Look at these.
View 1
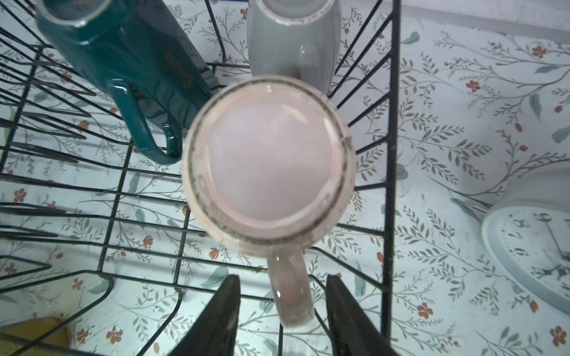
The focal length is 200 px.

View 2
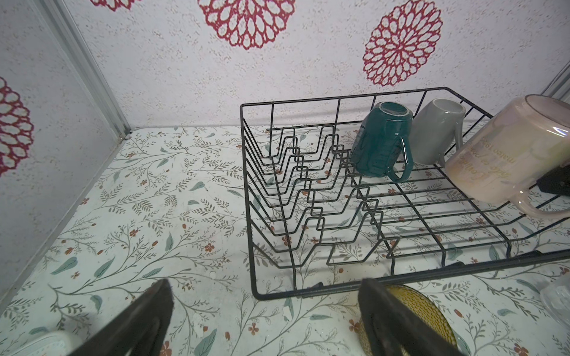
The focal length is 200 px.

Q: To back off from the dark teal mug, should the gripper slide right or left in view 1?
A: Right
